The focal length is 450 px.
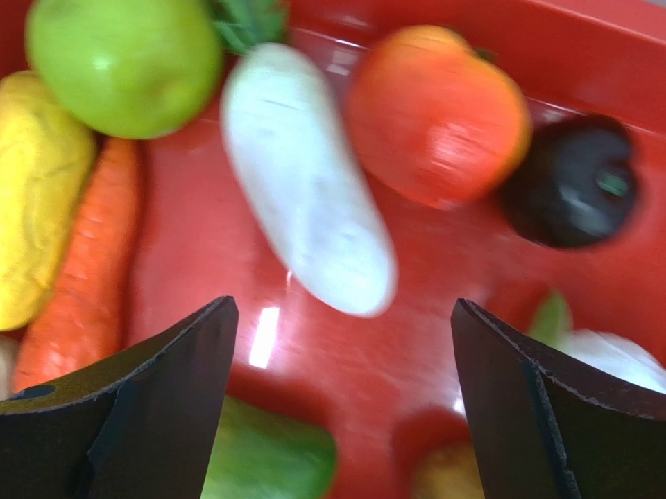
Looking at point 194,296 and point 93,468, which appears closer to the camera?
point 93,468

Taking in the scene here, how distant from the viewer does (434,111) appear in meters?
0.17

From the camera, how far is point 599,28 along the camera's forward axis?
0.17 m

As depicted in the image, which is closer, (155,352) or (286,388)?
(155,352)

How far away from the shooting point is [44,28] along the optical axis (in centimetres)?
17.2

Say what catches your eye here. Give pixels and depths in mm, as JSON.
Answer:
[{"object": "carrot", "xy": [89, 255], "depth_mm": 217}, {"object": "white radish", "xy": [309, 179], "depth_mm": 191}]

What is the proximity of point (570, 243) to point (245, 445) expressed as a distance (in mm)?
178

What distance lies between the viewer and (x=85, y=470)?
64mm

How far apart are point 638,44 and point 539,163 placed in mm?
56

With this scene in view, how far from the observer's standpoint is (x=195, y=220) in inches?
9.57

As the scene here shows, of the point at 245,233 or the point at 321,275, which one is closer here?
the point at 321,275

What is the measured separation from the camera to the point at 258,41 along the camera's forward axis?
0.21m

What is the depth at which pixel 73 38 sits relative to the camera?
0.17 metres

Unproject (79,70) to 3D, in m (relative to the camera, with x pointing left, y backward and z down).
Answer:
(0.097, -0.175, -0.069)

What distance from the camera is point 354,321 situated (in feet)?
0.82

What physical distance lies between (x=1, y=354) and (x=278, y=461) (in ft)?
0.47

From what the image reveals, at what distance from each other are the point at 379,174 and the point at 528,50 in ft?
0.28

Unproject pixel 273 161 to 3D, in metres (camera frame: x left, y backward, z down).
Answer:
(0.025, -0.192, -0.037)
